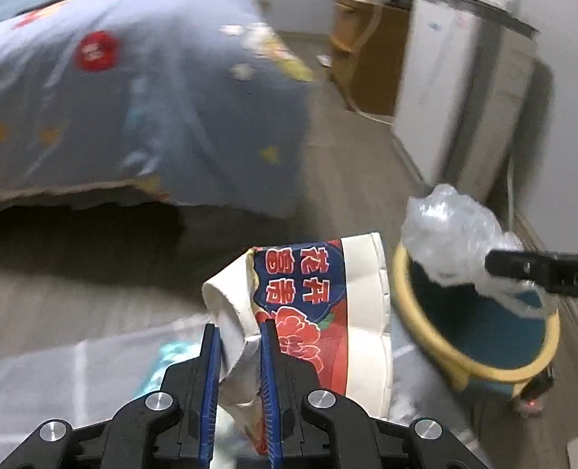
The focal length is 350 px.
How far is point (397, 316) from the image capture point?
0.381m

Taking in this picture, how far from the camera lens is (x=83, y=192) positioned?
593mm

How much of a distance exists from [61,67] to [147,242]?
17.13 inches

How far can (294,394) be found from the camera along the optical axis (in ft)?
0.267

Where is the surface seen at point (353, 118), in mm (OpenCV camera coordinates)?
(277, -481, 1387)

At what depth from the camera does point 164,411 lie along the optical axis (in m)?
0.067

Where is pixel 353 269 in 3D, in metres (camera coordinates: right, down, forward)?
(0.026, 0.014, 0.139)

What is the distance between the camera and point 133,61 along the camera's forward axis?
0.455 m

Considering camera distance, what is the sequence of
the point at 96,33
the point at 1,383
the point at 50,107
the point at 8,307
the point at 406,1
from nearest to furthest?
the point at 1,383
the point at 96,33
the point at 50,107
the point at 8,307
the point at 406,1

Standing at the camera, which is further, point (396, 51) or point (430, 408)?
point (396, 51)

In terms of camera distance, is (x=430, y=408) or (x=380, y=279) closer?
(x=380, y=279)

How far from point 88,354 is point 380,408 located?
0.314 m

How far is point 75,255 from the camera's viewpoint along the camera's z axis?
0.691m

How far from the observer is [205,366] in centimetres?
8.9

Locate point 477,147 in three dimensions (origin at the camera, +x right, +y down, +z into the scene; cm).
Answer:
(53.6, -24.6, 85.9)

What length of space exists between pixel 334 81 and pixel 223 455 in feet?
5.663

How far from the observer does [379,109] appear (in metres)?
1.442

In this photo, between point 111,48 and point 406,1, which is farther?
point 406,1

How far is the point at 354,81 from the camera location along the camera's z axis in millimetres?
1352

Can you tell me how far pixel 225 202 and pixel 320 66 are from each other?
1.744 metres

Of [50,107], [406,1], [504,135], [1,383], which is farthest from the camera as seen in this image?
[406,1]

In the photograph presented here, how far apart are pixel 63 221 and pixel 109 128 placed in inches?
16.57

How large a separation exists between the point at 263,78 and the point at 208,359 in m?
0.475
